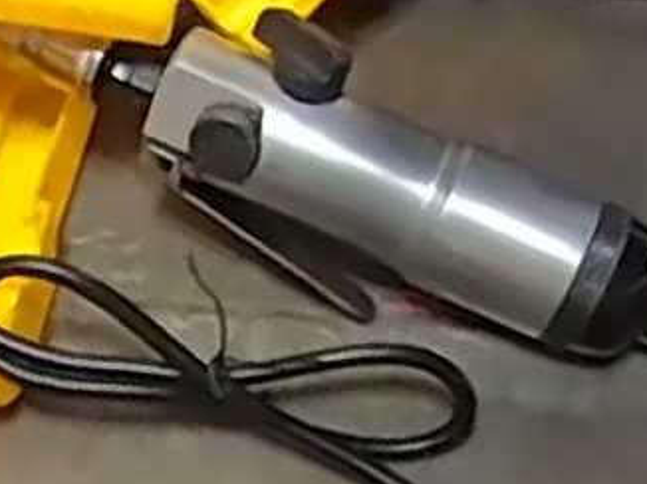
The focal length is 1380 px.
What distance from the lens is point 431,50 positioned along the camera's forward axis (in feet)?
1.412

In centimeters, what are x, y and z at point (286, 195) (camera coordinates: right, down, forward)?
(-1.0, -1.2, 36.5)

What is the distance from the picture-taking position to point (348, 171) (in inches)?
14.39

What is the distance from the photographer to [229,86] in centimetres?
36.1

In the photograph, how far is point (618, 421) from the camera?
373 mm

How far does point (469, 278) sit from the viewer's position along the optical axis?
0.368 meters

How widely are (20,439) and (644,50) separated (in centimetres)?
22.8

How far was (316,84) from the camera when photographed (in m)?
0.360

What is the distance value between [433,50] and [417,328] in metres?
0.094

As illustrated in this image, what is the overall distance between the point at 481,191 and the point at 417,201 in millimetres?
17

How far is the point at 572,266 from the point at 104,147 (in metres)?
0.149

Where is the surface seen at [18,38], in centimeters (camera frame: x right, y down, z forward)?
(-8.1, -5.4, 36.8)

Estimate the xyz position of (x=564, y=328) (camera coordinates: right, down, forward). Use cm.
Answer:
(6.5, 2.3, 36.8)

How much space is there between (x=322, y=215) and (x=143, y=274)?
6.4 cm

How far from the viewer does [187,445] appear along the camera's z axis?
1.203 ft

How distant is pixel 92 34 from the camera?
0.358 metres

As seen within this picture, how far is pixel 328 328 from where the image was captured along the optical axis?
38.6cm
